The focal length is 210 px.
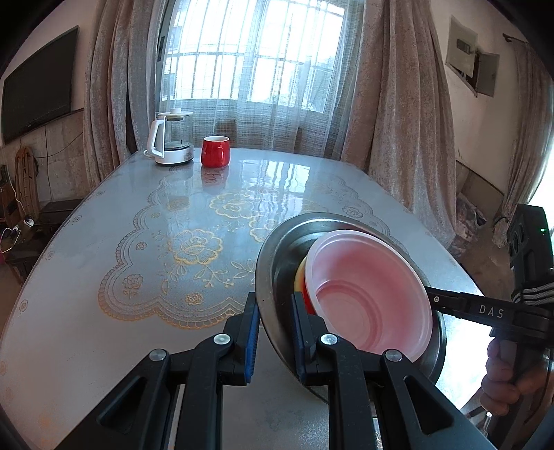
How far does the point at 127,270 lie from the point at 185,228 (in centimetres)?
13.3

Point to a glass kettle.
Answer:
(171, 138)

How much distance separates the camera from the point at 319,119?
102.6 centimetres

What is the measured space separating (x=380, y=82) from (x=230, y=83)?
790 millimetres

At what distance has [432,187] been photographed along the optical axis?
3.419 ft

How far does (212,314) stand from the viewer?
23.6 cm

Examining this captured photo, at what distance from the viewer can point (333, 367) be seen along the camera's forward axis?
0.212ft

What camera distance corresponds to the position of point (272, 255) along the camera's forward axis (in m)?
0.14

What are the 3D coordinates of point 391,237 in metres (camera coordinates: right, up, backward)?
(0.277, 0.009, -0.453)

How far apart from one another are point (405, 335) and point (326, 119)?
1.19 metres

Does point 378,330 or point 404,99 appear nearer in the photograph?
point 378,330

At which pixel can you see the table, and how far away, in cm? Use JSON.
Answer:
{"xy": [139, 242], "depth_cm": 30.6}

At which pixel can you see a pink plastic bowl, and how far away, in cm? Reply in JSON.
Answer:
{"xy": [367, 294], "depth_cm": 17.5}

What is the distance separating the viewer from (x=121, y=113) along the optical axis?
0.66 m

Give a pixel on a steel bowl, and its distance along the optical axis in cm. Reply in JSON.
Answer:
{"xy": [277, 256], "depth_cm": 14.9}

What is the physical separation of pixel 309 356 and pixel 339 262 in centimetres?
11.3

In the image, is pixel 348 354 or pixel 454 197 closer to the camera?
pixel 348 354

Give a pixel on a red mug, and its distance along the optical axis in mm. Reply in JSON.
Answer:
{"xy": [215, 151], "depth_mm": 560}

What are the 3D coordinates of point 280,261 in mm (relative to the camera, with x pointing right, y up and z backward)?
(4, -15, -155)

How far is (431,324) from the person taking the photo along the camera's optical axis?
12.3 cm

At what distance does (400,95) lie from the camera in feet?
2.37
